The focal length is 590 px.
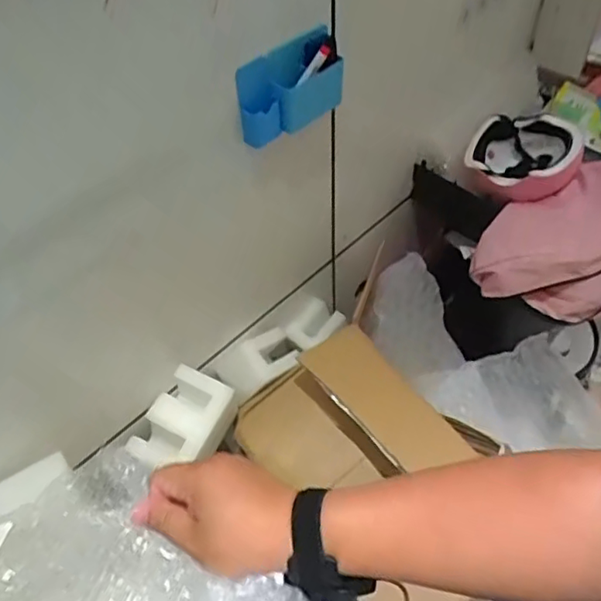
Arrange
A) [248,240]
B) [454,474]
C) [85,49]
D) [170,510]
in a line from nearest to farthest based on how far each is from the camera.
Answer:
[454,474], [170,510], [85,49], [248,240]

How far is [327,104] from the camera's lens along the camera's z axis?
916 millimetres

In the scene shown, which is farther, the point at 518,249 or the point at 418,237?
the point at 418,237

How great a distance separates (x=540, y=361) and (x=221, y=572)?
116.1 cm

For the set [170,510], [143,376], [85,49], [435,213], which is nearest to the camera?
[170,510]

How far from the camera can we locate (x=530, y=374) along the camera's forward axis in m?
1.375

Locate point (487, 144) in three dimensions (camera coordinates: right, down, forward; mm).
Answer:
(386, -322, 1226)

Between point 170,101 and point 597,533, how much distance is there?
0.772 m

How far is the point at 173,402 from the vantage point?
99.0cm

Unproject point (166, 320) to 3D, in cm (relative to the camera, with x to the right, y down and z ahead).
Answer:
(-25.9, 3.8, 115.4)

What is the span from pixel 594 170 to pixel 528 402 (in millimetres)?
527

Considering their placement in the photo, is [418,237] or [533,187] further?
[418,237]

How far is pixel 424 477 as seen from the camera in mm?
408

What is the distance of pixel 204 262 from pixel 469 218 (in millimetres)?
581

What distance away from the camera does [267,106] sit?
0.846 meters

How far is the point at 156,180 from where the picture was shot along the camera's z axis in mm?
986

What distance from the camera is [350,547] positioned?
400 mm

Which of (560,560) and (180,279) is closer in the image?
(560,560)

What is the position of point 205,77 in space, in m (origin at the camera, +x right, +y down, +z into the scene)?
(-0.130, -0.305, 0.815)

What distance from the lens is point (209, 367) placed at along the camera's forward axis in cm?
113.5

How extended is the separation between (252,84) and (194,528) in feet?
1.991

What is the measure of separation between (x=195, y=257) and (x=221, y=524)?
71.1 cm

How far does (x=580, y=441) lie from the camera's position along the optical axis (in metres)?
1.344
